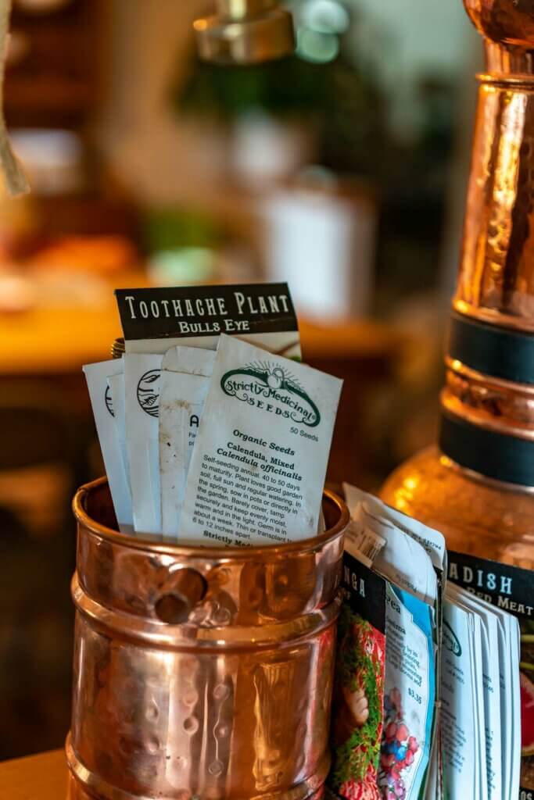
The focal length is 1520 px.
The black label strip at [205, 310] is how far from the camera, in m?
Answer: 0.814m.
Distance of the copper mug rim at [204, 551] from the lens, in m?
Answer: 0.733m.
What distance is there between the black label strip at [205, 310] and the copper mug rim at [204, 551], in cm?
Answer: 14.5cm.
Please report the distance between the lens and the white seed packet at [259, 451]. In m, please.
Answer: 0.786m.
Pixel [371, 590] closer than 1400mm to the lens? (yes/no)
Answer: Yes.
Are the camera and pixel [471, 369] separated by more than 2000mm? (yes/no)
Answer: No.
